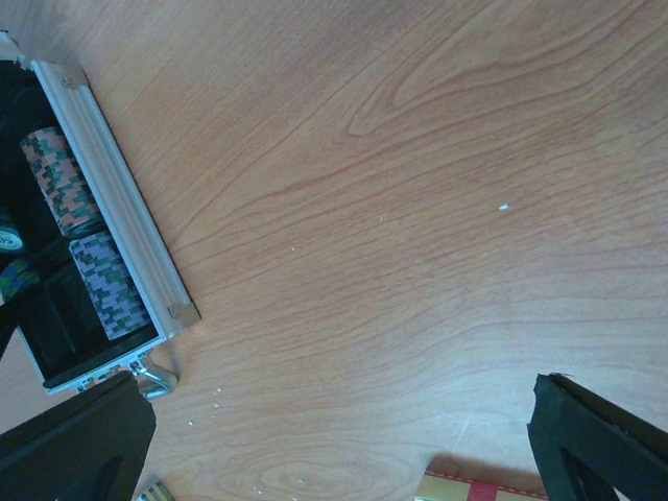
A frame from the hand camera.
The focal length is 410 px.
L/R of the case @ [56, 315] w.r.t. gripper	left
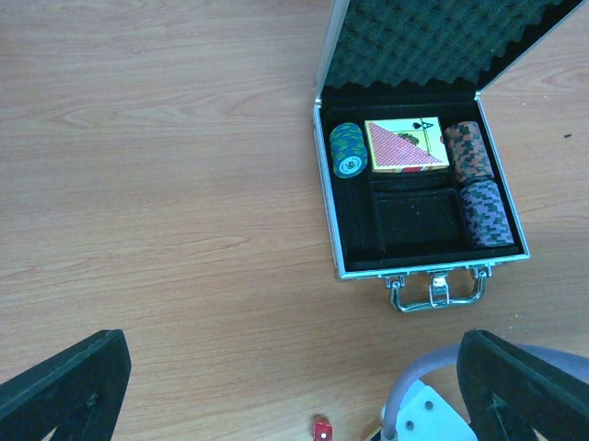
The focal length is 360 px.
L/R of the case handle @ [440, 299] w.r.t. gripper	right
